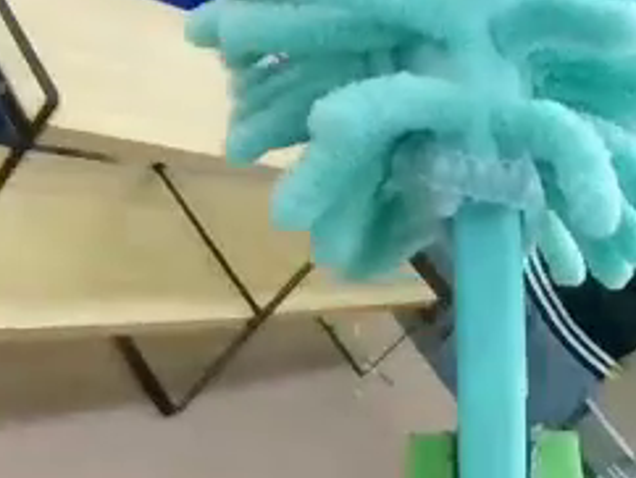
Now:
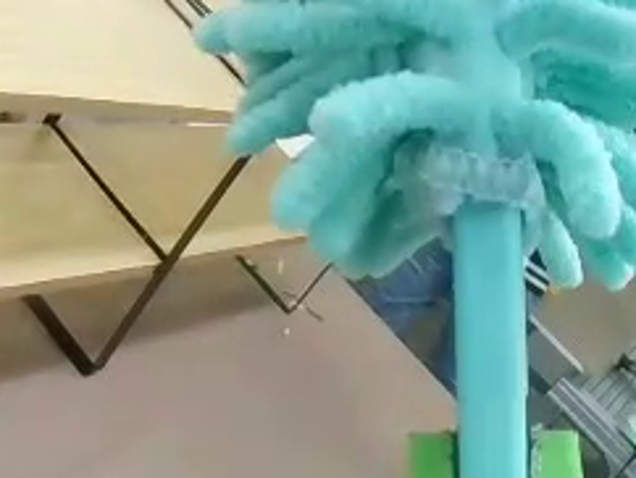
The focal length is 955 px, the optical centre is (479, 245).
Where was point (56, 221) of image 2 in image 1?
[155, 266]
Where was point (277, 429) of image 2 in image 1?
out of view
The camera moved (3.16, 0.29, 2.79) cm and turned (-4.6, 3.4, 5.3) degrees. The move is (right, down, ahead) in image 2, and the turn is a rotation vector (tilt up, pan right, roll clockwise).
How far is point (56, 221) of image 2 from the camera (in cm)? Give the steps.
Match in image 1: (155, 266)
Lens distortion: too large to triangulate
Depth by eye ≈ 78.0 cm
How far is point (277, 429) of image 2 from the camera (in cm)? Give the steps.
Match in image 1: out of view, so can't triangulate
Depth by eye ≈ 106.7 cm
